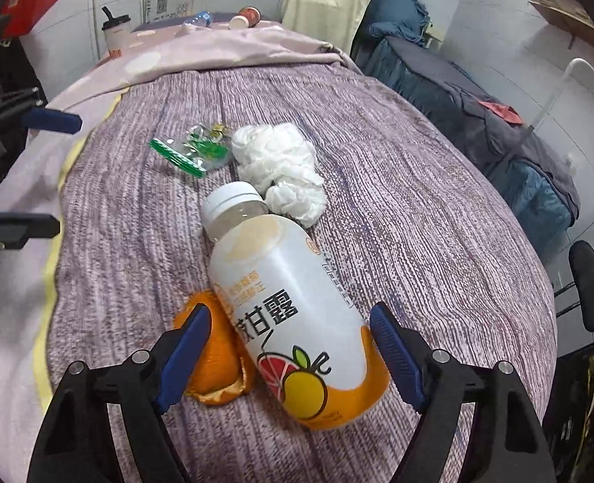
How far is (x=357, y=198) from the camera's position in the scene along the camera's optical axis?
18.9 centimetres

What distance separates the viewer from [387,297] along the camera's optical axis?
0.501ft

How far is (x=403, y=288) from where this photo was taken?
6.06 inches

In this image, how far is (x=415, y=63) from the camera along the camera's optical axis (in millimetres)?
899

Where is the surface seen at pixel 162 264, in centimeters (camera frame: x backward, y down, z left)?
(-14.9, 1.6, 9.0)

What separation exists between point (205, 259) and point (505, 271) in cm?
24.2

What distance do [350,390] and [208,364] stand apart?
0.251 feet

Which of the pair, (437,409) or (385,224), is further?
(385,224)

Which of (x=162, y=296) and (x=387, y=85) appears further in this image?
(x=387, y=85)

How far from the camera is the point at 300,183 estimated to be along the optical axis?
15.9 centimetres

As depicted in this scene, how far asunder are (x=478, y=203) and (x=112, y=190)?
0.331 m

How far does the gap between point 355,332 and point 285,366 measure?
0.111 ft

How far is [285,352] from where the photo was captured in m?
0.098

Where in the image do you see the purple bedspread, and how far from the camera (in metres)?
[432,223], 0.185 metres

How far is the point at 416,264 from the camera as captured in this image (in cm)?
16.1

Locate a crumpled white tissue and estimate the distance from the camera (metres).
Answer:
(278, 163), 0.156 metres

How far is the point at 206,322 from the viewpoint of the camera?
0.352ft

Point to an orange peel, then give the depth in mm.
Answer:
(209, 369), 118 mm

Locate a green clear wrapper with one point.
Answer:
(189,149)

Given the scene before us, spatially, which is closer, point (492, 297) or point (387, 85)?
point (492, 297)

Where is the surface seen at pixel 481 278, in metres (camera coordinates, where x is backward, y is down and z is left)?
(-0.156, 0.029, -0.146)

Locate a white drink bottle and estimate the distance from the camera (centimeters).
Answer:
(286, 312), 10.1 centimeters
